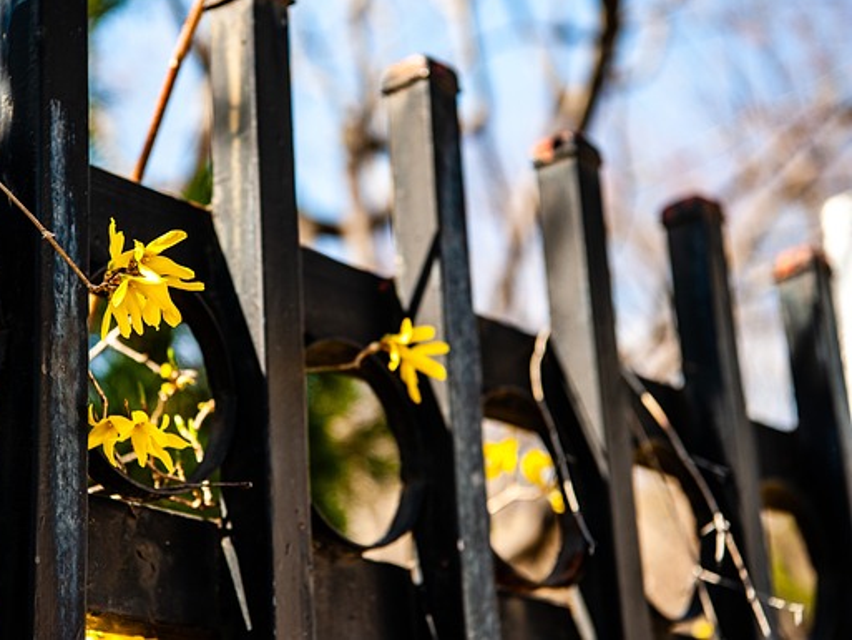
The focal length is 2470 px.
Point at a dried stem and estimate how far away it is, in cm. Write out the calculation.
Location: (346, 364)
Edge pixels: (308, 373), (382, 348)
Size in the image = √((382 - 308)² + (373 - 348)²) = 78 px
Real size ≈ 3.1 cm
Depth = focal length × real size / size in the image = 2470 × 3.1 / 78 = 98.2 cm
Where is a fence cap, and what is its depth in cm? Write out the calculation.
Location: (419, 73)
Edge pixels: (384, 75), (455, 75)
Size in the image = 455 - 384 = 71 px
Real size ≈ 3.0 cm
Depth = focal length × real size / size in the image = 2470 × 3.0 / 71 = 104.4 cm
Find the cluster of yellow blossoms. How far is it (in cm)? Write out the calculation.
Location: (143, 283)
Edge pixels: (127, 336), (165, 233)
Size in the image = √((165 - 127)² + (336 - 233)²) = 110 px
Real size ≈ 3.7 cm
Depth = focal length × real size / size in the image = 2470 × 3.7 / 110 = 83.1 cm
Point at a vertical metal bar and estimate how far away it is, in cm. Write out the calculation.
Location: (716, 388)
Edge pixels: (690, 198), (756, 634)
Size in the image = √((756 - 690)² + (634 - 198)²) = 441 px
Real size ≈ 21.0 cm
Depth = focal length × real size / size in the image = 2470 × 21.0 / 441 = 117.6 cm
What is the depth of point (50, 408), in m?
0.799
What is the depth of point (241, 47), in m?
0.938
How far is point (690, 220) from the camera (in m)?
1.198
